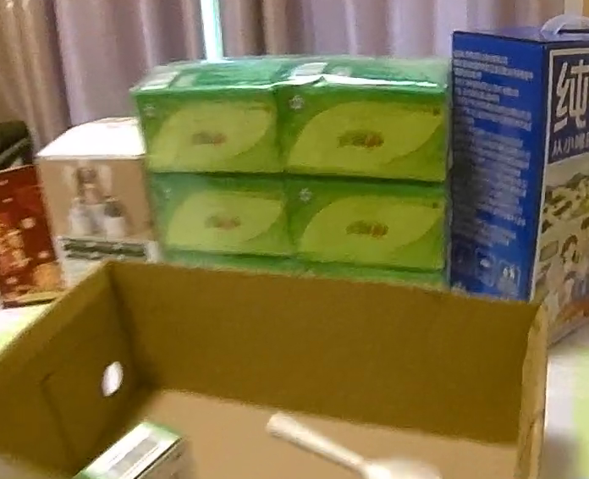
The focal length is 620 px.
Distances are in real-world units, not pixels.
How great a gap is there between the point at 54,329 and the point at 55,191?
0.225m

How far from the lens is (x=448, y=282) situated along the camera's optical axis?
544 mm

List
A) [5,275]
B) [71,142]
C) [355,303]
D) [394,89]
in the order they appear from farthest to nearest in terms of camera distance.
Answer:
[5,275]
[71,142]
[394,89]
[355,303]

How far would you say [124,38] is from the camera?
1.575 m

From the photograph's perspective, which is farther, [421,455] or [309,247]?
[309,247]

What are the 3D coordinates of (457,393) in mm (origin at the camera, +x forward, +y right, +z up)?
(433, 117, -108)

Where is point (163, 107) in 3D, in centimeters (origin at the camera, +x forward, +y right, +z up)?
(53.6, -11.3, 11.7)

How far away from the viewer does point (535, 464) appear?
23.4 cm

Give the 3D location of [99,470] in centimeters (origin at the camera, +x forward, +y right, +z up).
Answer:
(29.9, -10.2, -11.6)

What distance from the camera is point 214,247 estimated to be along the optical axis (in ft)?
1.943

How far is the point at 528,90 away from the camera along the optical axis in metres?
0.436

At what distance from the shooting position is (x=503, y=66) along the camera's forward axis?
0.446 meters

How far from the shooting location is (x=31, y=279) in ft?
2.241

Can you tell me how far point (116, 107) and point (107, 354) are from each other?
128.4cm

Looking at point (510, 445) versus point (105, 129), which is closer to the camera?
point (510, 445)

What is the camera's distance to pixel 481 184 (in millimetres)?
505

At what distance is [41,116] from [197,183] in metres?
1.258

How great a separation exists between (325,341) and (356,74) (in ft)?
0.683

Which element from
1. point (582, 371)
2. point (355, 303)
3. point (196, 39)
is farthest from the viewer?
point (196, 39)

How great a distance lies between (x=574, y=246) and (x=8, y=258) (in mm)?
588

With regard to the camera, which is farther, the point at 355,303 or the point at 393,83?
the point at 393,83

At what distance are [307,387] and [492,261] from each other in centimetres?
18.9

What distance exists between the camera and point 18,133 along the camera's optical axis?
1598 mm
